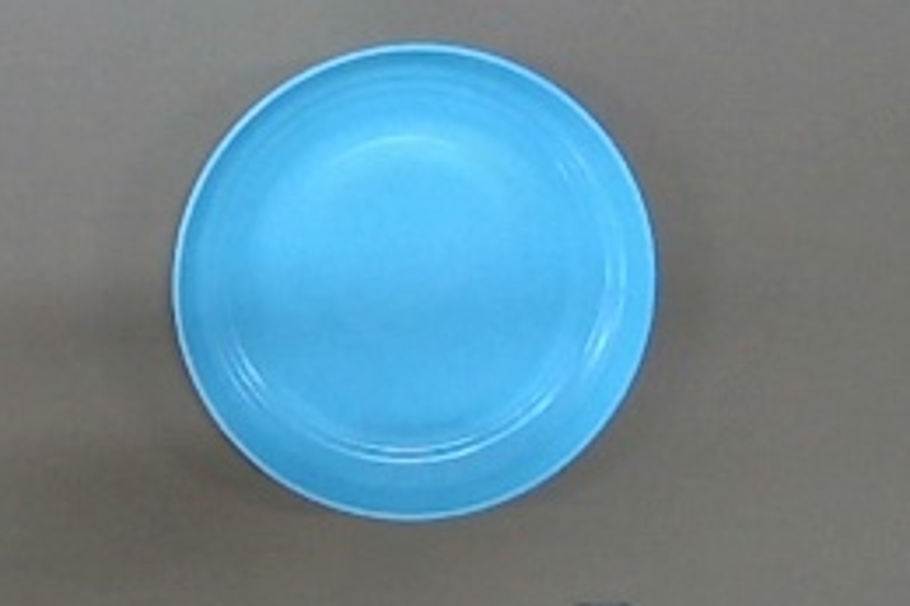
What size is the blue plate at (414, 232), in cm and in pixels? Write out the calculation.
Actual size ≈ 19.6 cm
Edge pixels: (173, 281), (652, 281)
Size in the image = 652 - 173 = 479 px
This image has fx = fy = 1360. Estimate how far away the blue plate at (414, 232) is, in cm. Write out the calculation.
Distance from the camera = focal length * actual size / size in the image = 1360 * 19.6 / 479 = 55.6 cm
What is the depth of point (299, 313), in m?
0.57
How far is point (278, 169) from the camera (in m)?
0.56
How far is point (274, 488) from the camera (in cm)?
58.2
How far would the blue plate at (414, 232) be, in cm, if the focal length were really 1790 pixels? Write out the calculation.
Distance from the camera = focal length * actual size / size in the image = 1790 * 19.6 / 479 = 73.2 cm
